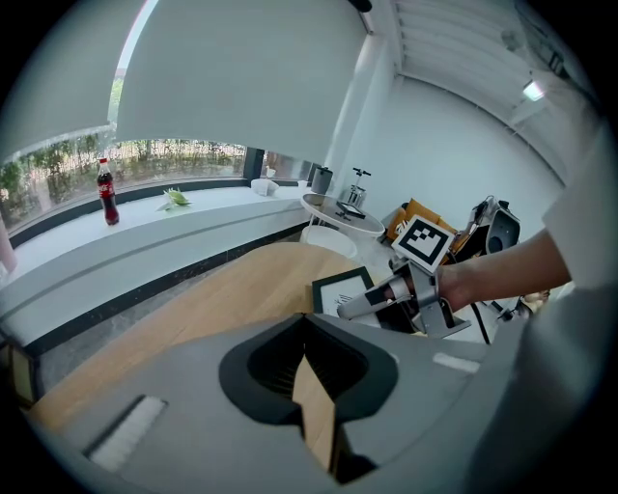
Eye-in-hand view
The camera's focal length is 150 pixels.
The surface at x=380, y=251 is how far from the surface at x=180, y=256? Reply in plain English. The distance of the surface at x=180, y=256 from the surface at x=380, y=251 is about 1946 mm.
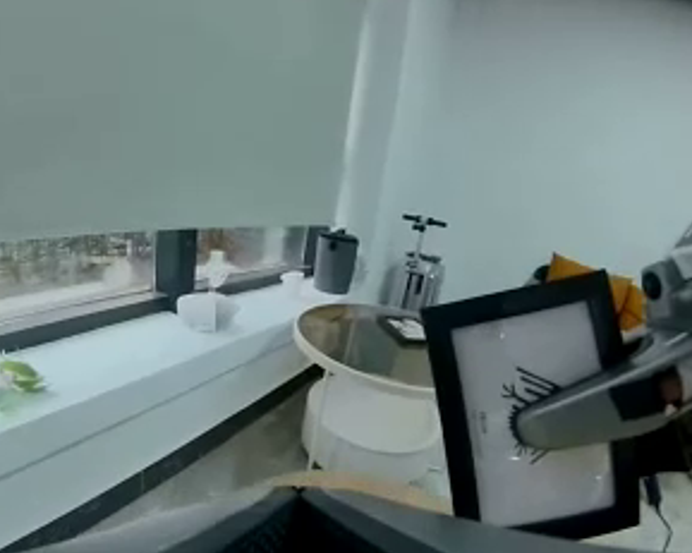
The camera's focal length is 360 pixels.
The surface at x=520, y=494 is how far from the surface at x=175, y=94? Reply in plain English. The distance of the surface at x=175, y=94 from the surface at x=520, y=494 is about 1046 mm.
